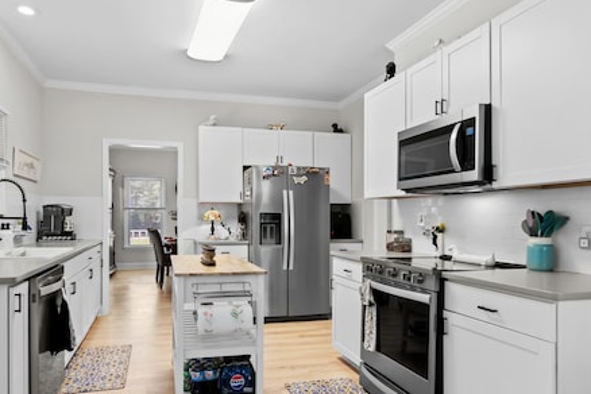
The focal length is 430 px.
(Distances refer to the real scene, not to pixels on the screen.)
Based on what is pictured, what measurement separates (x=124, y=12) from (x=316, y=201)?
2.75 metres

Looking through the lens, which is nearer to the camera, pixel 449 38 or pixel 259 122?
pixel 449 38

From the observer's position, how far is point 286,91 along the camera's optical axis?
18.1ft

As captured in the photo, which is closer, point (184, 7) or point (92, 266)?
point (184, 7)

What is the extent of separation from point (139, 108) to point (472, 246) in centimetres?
415

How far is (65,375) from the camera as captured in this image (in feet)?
9.60

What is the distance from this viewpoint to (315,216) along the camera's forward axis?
501 centimetres

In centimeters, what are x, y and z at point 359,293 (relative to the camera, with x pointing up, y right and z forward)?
(-70, 45, 313)

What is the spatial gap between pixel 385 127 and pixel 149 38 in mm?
2200

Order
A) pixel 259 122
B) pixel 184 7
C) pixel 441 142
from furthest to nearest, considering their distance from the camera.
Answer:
1. pixel 259 122
2. pixel 184 7
3. pixel 441 142

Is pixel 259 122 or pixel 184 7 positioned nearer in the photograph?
pixel 184 7

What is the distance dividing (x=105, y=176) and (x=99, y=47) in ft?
5.50

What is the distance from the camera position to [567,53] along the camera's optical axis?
79.2 inches

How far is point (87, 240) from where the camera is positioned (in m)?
4.58

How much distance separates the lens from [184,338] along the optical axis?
226cm

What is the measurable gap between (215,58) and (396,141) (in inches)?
75.2

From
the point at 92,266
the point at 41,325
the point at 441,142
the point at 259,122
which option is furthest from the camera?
the point at 259,122

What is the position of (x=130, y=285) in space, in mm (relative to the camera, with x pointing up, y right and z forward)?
(-1504, -2814, 7054)

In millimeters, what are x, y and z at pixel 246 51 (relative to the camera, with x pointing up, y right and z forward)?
(1382, -483, 4174)

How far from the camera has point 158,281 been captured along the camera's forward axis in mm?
7087

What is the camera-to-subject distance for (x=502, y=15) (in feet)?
7.83

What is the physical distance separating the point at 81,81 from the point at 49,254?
8.68ft

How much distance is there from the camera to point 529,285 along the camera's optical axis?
5.95 ft
